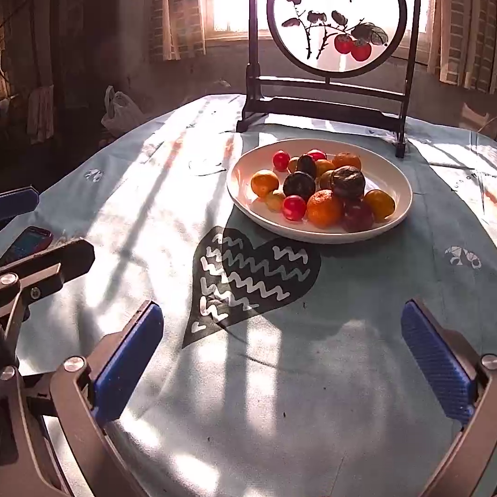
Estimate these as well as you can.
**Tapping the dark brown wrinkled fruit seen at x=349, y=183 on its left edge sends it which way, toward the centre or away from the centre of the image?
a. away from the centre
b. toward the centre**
a

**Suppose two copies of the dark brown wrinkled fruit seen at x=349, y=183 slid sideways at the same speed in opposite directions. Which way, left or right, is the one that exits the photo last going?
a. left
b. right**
a

